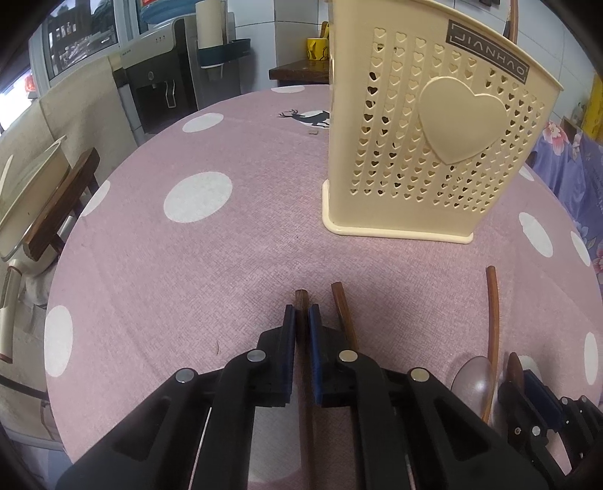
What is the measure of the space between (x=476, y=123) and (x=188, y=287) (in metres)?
0.197

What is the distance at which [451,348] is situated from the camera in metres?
0.113

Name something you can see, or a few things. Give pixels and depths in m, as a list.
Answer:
- dark wooden chopstick (302,302): 0.133 m

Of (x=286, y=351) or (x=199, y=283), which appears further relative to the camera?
(x=199, y=283)

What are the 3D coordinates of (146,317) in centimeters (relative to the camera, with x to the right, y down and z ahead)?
(-10.5, 4.4, 12.6)

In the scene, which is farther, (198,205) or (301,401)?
(198,205)

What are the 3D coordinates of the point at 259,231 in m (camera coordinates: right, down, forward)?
(-0.031, -0.016, 0.166)

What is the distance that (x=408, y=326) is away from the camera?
0.124m

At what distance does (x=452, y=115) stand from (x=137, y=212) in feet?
0.849

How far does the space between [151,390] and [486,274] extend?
0.822ft

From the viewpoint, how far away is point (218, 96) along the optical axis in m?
0.624

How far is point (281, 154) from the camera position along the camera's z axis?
0.742 feet

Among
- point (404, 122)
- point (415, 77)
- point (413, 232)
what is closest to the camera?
point (415, 77)

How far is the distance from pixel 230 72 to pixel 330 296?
855 mm

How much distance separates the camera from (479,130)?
0.081 metres

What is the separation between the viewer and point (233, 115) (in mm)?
305

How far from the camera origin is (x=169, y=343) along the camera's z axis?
11.7 centimetres

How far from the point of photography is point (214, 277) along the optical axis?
0.473 ft
